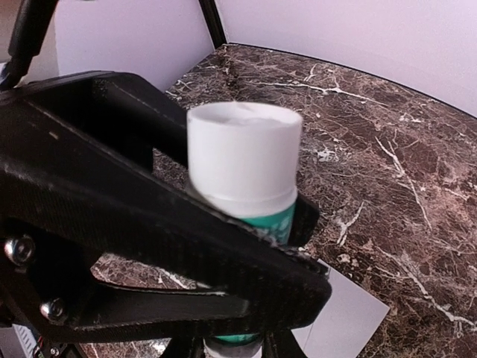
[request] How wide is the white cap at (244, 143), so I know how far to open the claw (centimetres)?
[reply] 2.1 centimetres.
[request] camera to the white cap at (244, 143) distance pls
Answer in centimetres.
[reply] 4.3 centimetres.
